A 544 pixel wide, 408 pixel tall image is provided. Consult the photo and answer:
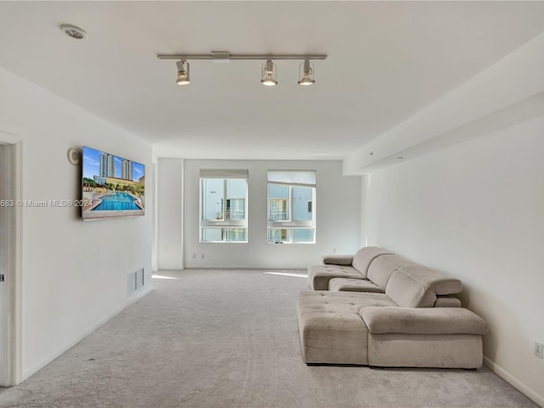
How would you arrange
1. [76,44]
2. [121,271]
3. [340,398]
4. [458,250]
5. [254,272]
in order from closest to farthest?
[76,44]
[340,398]
[458,250]
[121,271]
[254,272]

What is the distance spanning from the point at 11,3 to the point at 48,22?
18 cm

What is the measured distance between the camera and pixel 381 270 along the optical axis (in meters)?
4.29

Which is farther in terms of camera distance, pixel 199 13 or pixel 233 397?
pixel 233 397

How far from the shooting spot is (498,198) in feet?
8.92

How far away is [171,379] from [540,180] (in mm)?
3324

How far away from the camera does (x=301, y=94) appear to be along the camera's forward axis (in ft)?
9.17

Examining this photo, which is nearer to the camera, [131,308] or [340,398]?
[340,398]

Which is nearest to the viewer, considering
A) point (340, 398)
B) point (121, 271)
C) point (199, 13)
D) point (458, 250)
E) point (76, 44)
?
point (199, 13)

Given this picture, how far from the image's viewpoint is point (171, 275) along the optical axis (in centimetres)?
657

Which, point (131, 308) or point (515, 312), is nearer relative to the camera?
point (515, 312)

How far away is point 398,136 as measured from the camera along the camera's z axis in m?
3.84

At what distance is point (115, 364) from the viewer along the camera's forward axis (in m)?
2.88

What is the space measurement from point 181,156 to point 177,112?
3.52 meters

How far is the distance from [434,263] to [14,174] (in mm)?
4422

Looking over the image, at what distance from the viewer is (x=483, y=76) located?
2.25m

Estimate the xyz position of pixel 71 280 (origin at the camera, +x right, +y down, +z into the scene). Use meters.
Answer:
(-2.06, 0.78, 3.21)

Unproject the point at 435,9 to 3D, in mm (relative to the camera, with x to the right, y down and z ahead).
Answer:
(820, -978, 1537)

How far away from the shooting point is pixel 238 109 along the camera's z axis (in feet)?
10.8

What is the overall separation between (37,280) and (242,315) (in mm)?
2333

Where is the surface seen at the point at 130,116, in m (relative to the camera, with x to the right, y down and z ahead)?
(-1.64, -1.02, 3.61)

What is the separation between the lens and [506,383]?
8.33 feet

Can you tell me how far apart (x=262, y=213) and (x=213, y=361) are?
448 centimetres
